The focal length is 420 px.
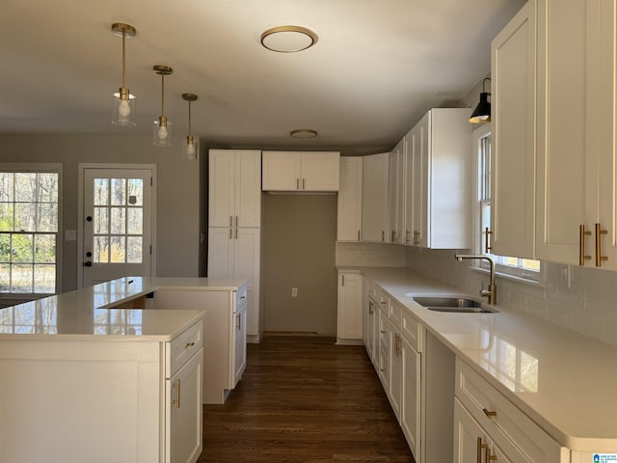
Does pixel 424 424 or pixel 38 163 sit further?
pixel 38 163

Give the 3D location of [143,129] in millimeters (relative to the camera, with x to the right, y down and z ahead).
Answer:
(-1822, -1121, 4641)

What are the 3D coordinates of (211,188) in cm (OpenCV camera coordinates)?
(-112, -49, 485)

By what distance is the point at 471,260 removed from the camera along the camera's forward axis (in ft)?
10.1

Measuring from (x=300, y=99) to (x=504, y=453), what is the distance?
9.43ft

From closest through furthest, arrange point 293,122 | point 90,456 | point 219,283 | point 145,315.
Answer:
1. point 90,456
2. point 145,315
3. point 219,283
4. point 293,122

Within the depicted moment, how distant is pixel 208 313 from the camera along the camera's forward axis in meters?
3.22

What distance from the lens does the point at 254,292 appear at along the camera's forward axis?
479cm

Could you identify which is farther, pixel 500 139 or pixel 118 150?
pixel 118 150

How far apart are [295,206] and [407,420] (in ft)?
11.2

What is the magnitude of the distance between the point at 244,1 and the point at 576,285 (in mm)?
1996

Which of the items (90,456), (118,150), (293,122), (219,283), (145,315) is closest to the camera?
(90,456)

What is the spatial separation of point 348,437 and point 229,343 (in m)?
1.10

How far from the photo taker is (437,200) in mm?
3006

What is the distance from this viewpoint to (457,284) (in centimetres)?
337

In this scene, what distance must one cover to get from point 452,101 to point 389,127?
38.5 inches

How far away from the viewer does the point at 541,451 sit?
104cm

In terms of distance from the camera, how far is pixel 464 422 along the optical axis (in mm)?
1599

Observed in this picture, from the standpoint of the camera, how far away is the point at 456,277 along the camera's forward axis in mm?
3400

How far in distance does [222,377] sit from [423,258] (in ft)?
7.86

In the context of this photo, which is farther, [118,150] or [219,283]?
[118,150]

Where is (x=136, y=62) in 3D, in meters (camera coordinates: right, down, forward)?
(-1.12, -1.10, 2.74)

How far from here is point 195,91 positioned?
3.27 meters
